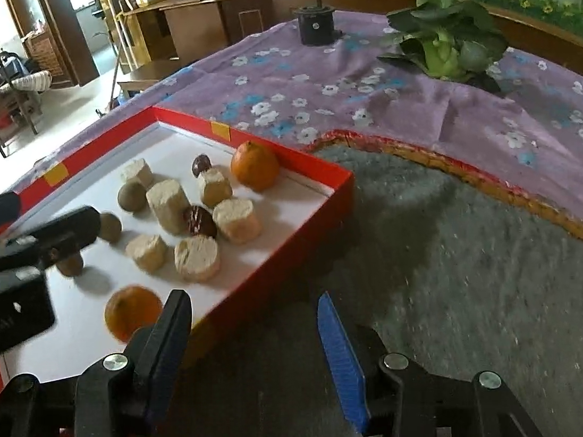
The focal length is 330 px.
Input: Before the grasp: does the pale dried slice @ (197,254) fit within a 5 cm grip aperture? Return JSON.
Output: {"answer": true}
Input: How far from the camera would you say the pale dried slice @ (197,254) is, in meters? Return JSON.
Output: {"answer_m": 0.187}
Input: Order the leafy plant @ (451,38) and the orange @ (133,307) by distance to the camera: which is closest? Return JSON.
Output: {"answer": "orange"}
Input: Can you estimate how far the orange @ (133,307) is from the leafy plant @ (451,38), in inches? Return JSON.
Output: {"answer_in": 16.0}
